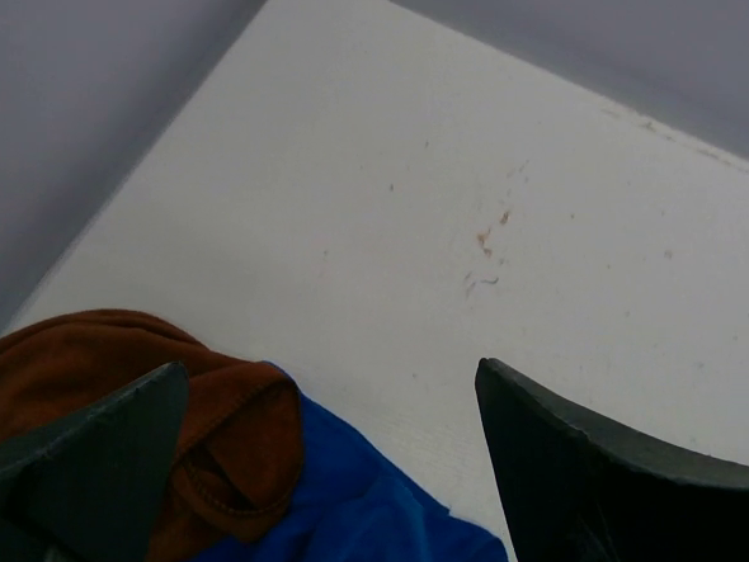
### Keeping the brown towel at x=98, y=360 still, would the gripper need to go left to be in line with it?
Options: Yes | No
Yes

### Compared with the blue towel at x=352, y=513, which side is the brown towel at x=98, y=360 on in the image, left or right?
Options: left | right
left

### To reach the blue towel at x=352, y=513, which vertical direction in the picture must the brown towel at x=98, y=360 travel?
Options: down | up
down

